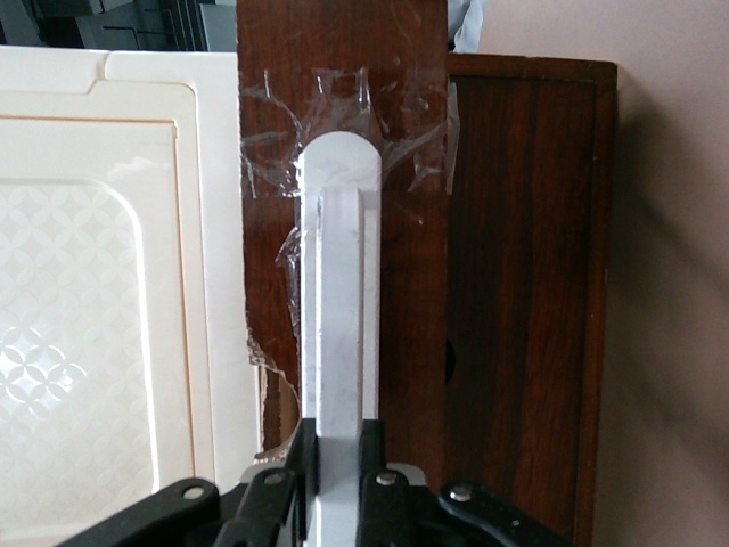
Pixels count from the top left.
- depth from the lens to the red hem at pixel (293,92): not in frame
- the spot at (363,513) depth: 9.4 cm
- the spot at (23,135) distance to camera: 22.6 cm
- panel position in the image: (103,285)
